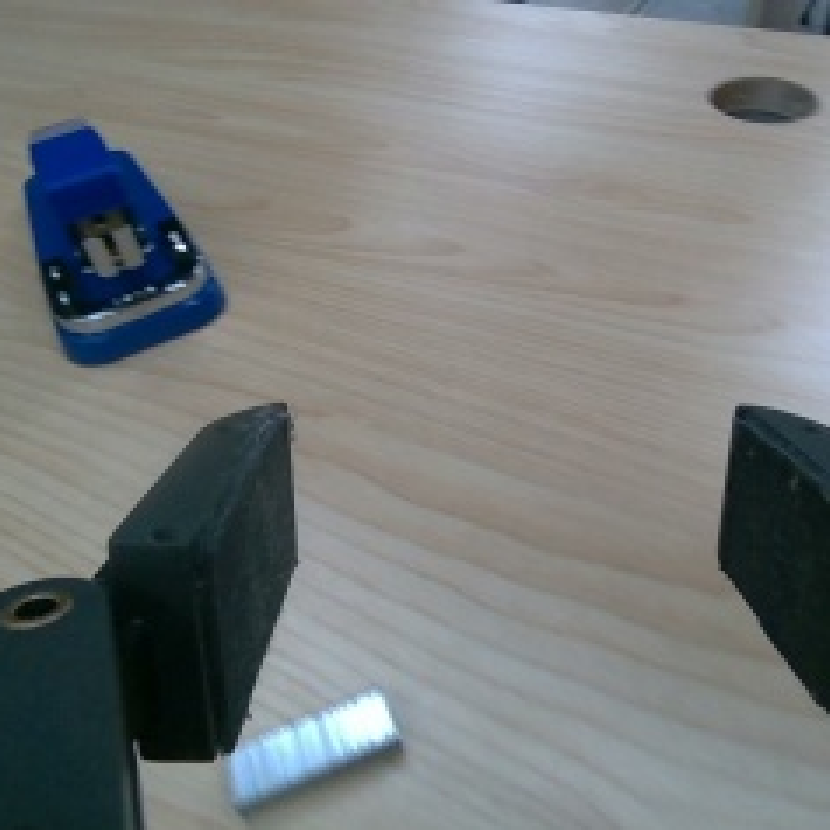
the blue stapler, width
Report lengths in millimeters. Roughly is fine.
49 mm
